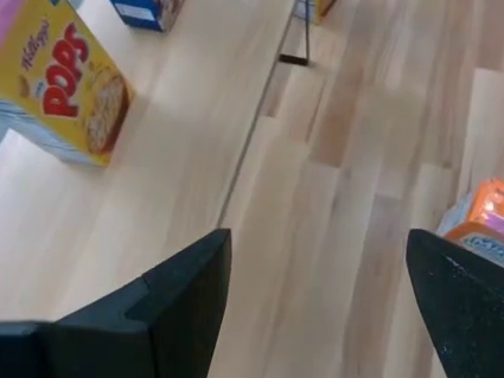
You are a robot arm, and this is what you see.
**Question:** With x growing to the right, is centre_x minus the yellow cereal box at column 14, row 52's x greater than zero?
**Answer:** yes

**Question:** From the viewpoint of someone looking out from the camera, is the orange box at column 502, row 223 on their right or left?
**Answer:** right

